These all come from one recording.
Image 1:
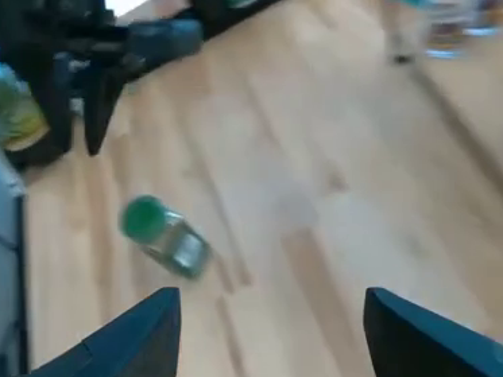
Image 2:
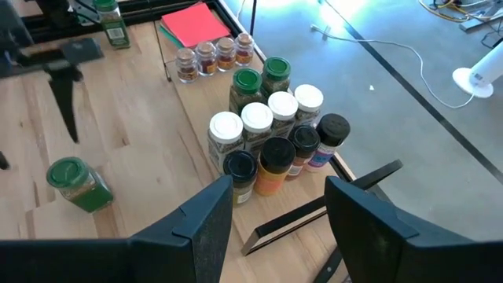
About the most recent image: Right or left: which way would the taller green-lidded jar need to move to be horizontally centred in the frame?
right
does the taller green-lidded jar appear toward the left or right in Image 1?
left
